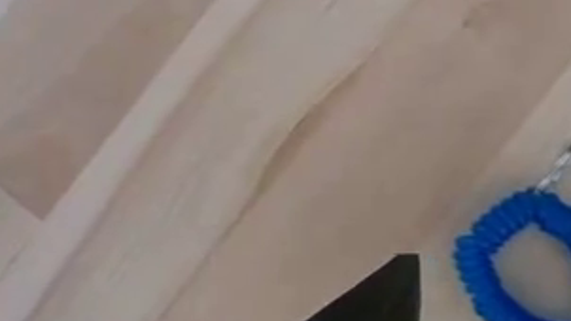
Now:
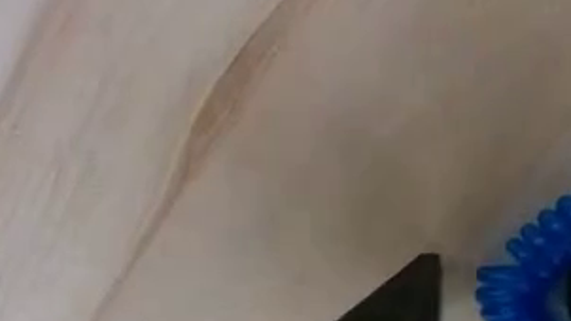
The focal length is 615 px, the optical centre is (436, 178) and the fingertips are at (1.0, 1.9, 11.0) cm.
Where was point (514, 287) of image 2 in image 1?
[470, 247]
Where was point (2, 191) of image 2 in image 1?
[140, 199]
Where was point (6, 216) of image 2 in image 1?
[139, 214]
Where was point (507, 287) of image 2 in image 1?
[472, 248]
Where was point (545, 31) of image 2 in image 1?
[477, 113]
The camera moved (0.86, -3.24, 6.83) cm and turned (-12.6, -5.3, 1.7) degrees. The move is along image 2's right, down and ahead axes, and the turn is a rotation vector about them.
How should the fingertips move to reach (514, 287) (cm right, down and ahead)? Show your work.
Same point in image 1: (470, 247)
Lens distortion: small
Corrected for the turn = (470, 247) rotated by (12.6, 5.3, -1.7) degrees = (528, 109)
Disparity in y = 109 - 287 = -178 px
Pixels from centre = 109 - 178 = -69 px
Depth = (focal length * move down - pixels from centre * move ahead) / disparity = (615 * (-3.24) - (-69) * 6.83) / (-178) = (-1992.6 - (-471.27)) / (-178) = -1521.33 / (-178) = 8.5 cm
Right of the camera = (x - centre x) * depth / focal length = (514 - 436) * 8.5 / 615 = 1.1 cm
Down from the camera = (y - centre y) * depth / focal length = (287 - 178) * 8.5 / 615 = 1.5 cm
Offset = (right, down, depth) - fingertips = (1.1, 1.5, 8.5) - (1.0, 1.9, 11.0) = (0.1, -0.4, -2.5) cm
Between the fingers? maybe
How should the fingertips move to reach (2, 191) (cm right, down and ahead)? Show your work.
Same point in image 1: (140, 199)
Lens distortion: small
Corrected for the turn = (140, 199) rotated by (12.6, 5.3, -1.7) degrees = (202, 72)
Disparity in x = 202 - 2 = 200 px
Pixels from centre = 202 - 436 = -234 px
Depth = (focal length * move right - pixels from centre * move ahead) / disparity = (615 * 0.86 - (-234) * 6.83) / 200 = (528.9 - (-1598.22)) / 200 = 2127.12 / 200 = 10.6 cm
Right of the camera = (x - centre x) * depth / focal length = (2 - 436) * 10.6 / 615 = -7.5 cm
Down from the camera = (y - centre y) * depth / focal length = (191 - 178) * 10.6 / 615 = 0.2 cm
Offset = (right, down, depth) - fingertips = (-7.5, 0.2, 10.6) - (1.0, 1.9, 11.0) = (-8.5, -1.7, -0.4) cm
Between the fingers? no
